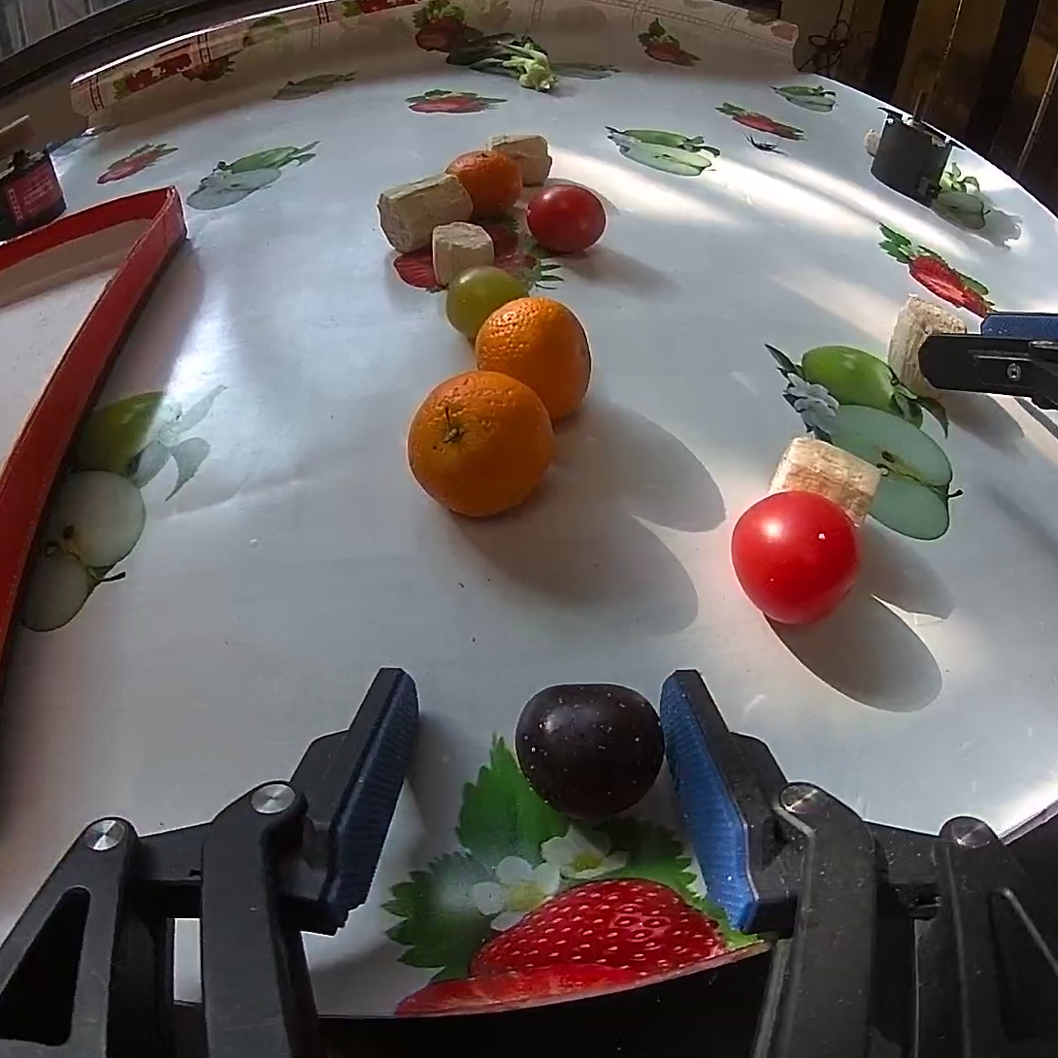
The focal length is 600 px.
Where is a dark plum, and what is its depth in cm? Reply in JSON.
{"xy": [592, 748], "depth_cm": 10.0}
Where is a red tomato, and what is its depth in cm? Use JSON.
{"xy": [796, 556], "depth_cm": 12.3}
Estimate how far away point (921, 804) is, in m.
0.113
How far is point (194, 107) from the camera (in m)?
0.435
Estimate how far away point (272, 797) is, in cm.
7.4
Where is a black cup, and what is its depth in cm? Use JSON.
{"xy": [912, 156], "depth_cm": 32.5}
